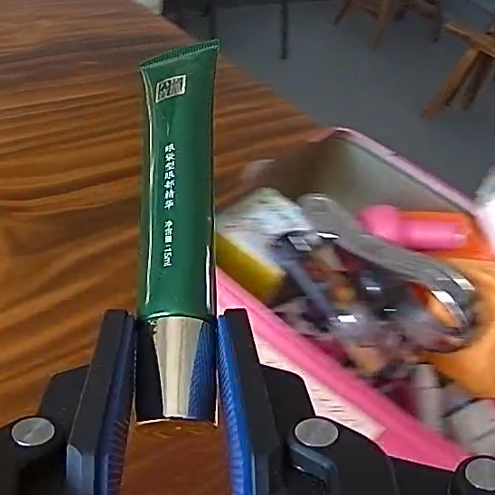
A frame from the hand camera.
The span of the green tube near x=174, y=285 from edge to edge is 2 cm.
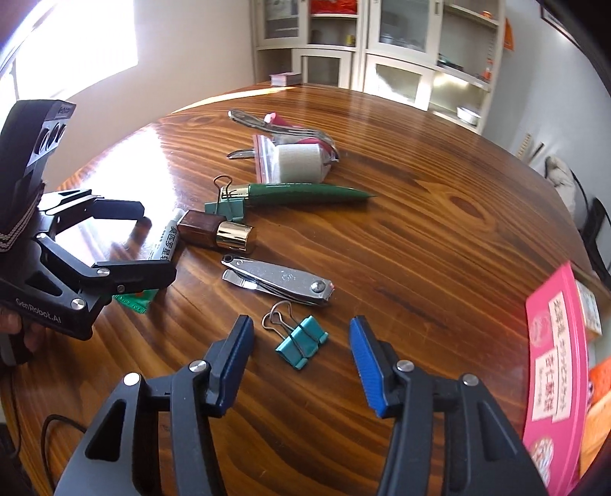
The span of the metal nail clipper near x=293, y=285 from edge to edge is 2 cm.
